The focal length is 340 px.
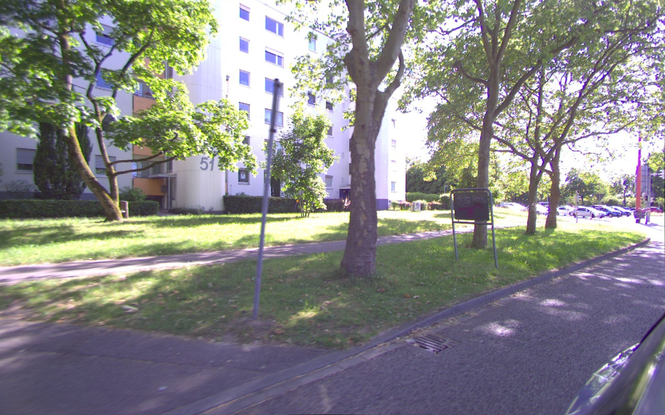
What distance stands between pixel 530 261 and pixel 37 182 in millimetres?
21544

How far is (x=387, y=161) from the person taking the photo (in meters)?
38.1

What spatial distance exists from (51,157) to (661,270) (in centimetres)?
2426

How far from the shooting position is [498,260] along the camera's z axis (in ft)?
23.8

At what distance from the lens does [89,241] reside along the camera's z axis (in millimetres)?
9079

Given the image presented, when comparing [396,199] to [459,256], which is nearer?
[459,256]

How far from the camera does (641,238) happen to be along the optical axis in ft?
48.2

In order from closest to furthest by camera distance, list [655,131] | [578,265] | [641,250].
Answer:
1. [578,265]
2. [641,250]
3. [655,131]

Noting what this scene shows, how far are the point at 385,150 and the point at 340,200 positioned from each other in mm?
9891

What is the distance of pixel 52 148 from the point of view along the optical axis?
57.0ft

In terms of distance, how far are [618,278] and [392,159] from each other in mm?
39815

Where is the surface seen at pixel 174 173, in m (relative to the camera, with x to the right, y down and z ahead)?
(-10.63, -2.01, 23.75)

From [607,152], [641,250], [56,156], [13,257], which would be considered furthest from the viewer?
[607,152]

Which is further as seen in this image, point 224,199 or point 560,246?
point 224,199

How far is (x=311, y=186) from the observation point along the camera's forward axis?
66.8ft

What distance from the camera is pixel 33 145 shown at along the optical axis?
784 inches

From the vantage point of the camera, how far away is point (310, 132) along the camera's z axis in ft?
72.1

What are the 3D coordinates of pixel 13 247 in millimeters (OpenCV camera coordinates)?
(-7342, 981, 8027)

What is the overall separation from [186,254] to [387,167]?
104 feet

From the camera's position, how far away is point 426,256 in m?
8.67

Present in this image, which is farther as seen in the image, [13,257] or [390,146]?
[390,146]

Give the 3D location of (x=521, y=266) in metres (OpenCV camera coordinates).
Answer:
(4.18, 1.31, 7.42)

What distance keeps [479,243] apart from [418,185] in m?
55.7
